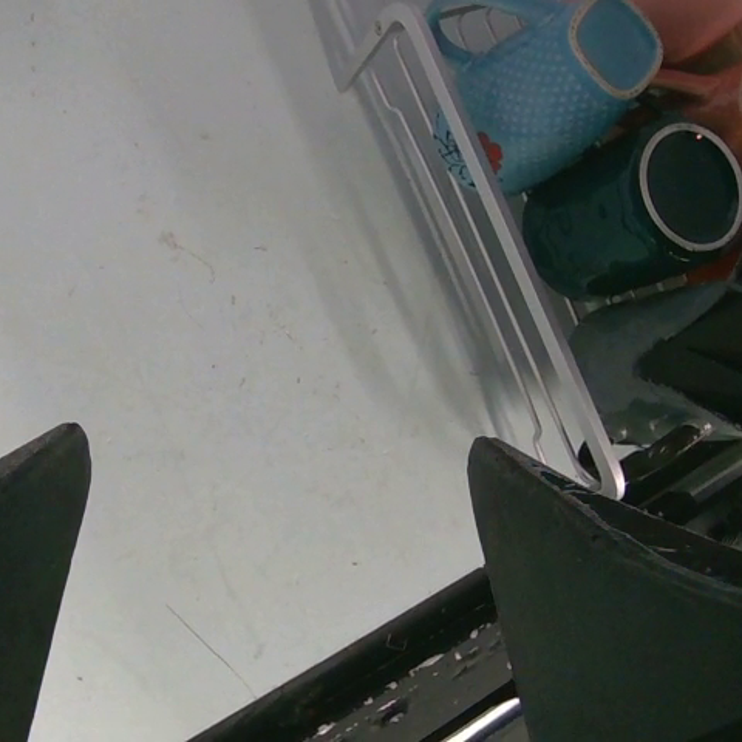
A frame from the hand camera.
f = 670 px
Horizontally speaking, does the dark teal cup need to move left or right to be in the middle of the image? left
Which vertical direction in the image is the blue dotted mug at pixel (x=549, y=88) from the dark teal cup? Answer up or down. up
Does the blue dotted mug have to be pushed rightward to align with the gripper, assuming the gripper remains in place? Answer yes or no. no
